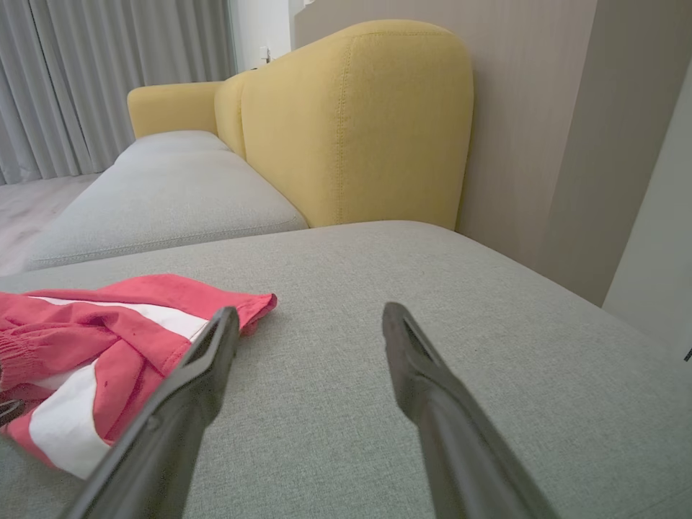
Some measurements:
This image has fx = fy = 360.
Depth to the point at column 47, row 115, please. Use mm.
2916 millimeters.

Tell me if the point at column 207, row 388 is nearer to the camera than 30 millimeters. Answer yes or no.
No.

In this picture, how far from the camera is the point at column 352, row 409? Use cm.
23.9 centimeters.

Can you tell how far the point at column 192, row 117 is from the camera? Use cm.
262.9 centimeters.

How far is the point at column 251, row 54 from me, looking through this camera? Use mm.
2654 millimeters.

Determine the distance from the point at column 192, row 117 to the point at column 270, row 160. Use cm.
190.2 centimeters.

